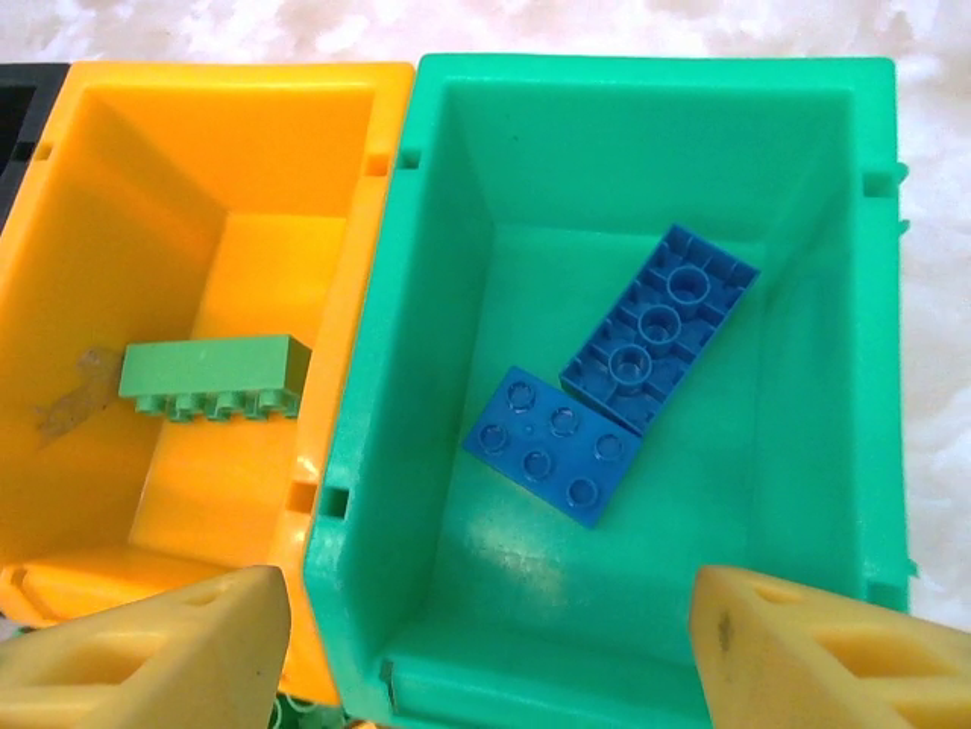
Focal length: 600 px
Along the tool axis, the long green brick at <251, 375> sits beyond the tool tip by 11.2 cm.
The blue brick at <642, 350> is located 11.0 cm from the end effector's fingertips.
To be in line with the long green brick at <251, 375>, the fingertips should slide 7.9 cm left.
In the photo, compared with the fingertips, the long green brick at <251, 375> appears higher.
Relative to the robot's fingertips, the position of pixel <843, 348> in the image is higher.
